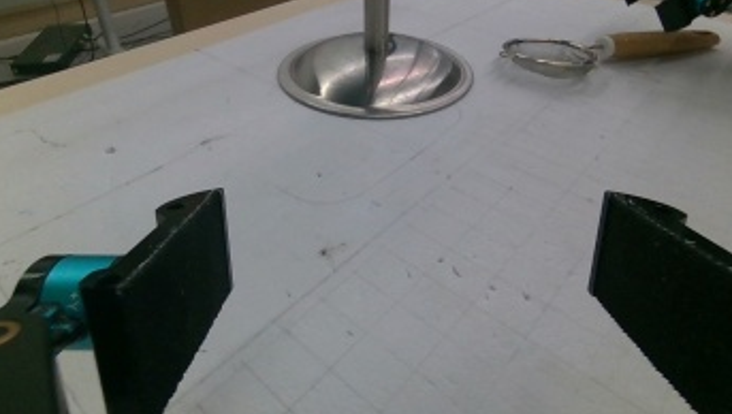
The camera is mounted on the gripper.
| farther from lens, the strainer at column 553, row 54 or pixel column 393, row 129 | strainer at column 553, row 54 |
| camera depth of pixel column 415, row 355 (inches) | 6.9 |
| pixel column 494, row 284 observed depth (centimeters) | 20.2 |
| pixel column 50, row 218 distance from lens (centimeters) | 22.8 |
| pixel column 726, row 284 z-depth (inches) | 2.6 |
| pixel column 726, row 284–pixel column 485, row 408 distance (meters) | 0.112 |
